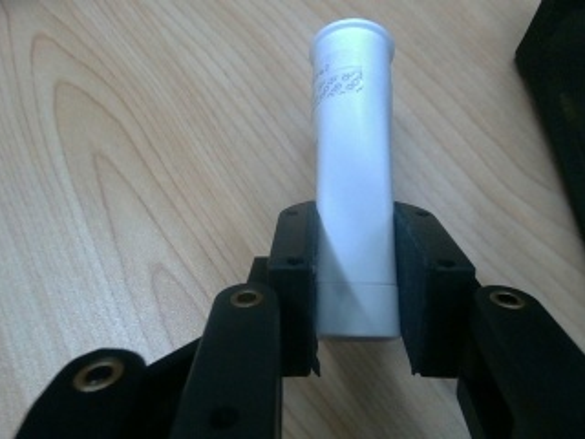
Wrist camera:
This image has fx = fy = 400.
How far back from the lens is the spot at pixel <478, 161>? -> 14.4 cm
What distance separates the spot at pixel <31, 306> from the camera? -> 12.5 cm
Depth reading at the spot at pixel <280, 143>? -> 14.7 cm
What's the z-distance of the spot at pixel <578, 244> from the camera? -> 13.0 cm
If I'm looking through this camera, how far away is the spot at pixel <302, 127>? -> 15.0 cm
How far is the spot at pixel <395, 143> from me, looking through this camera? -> 14.7 cm
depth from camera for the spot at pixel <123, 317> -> 12.3 cm
